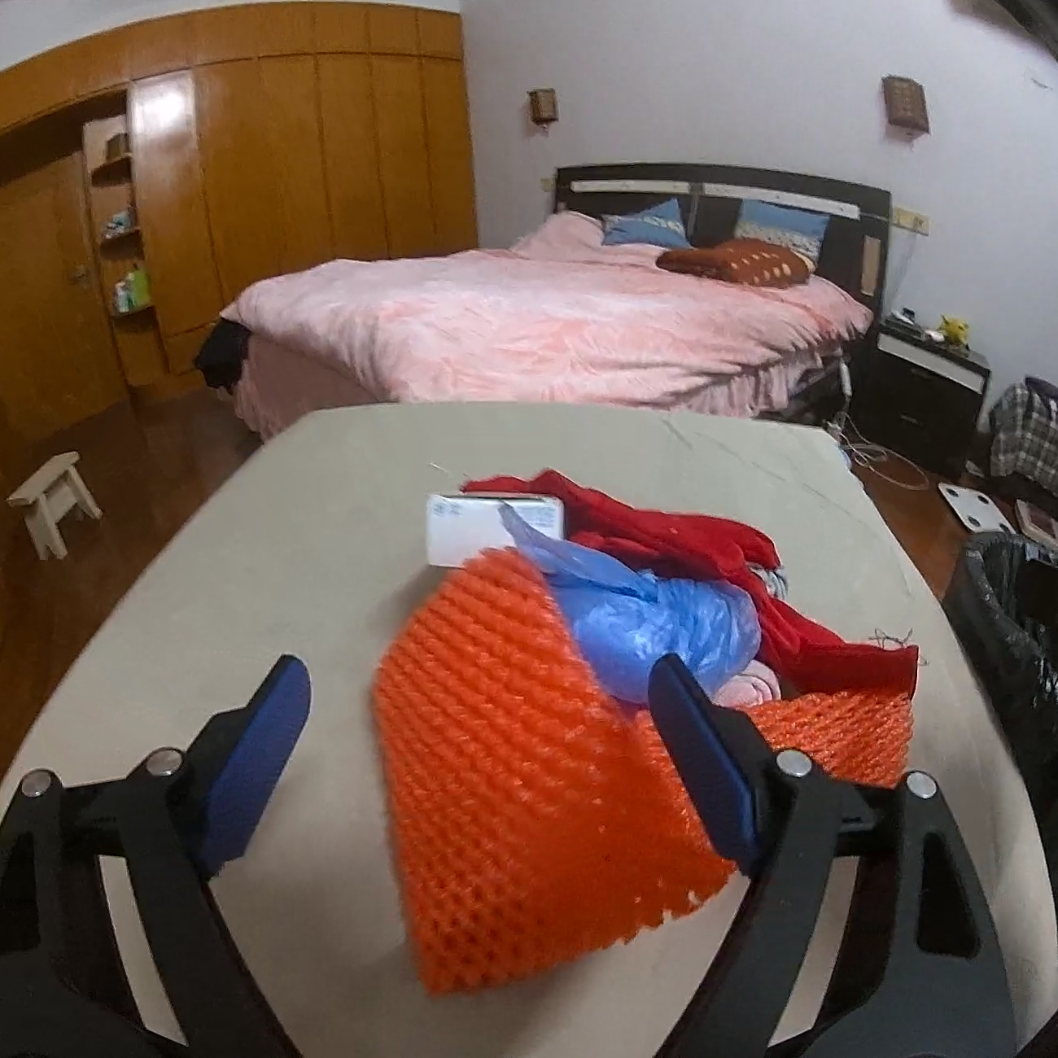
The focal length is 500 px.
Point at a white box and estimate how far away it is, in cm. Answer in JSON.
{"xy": [478, 530], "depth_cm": 20.0}
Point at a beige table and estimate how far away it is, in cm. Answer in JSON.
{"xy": [316, 587], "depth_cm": 29.5}
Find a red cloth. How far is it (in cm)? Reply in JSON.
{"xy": [690, 538], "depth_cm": 19.1}
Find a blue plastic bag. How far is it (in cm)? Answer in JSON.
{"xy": [649, 619], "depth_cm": 16.9}
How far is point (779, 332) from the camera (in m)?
0.984
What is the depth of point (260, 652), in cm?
25.2
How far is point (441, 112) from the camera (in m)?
2.594
